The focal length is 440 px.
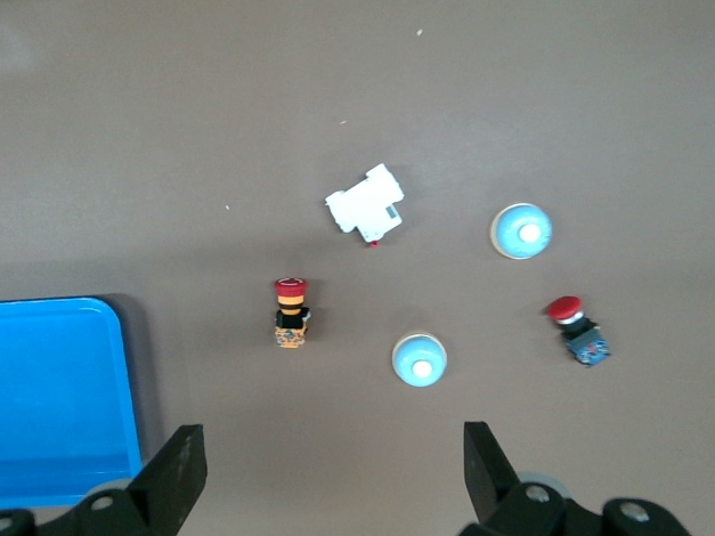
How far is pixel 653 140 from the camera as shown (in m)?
0.487

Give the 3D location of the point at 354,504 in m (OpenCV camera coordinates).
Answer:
(-0.004, 0.308, 0.569)

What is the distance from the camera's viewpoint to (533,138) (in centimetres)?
49.4

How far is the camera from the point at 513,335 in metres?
0.527

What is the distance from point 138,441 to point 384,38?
559 mm

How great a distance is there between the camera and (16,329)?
0.551 metres

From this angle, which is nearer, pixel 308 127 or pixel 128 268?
pixel 308 127

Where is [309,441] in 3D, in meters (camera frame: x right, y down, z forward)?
(-0.061, 0.221, 0.559)

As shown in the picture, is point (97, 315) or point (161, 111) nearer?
point (161, 111)

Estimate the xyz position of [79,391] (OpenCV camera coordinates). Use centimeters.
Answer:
(-35.4, 15.8, 56.0)

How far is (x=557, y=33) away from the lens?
1.564 ft

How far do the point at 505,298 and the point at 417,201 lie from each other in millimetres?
155

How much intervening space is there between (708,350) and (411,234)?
1.258 feet

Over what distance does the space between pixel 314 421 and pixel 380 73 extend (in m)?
0.423

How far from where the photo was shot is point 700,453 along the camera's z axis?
0.536 meters

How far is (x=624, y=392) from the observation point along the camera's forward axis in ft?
1.738

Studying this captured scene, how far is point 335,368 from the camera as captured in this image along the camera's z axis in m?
0.544

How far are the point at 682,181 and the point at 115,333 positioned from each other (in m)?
0.674

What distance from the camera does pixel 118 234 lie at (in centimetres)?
53.2

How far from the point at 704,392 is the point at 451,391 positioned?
306 millimetres

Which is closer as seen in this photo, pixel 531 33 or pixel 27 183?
pixel 531 33
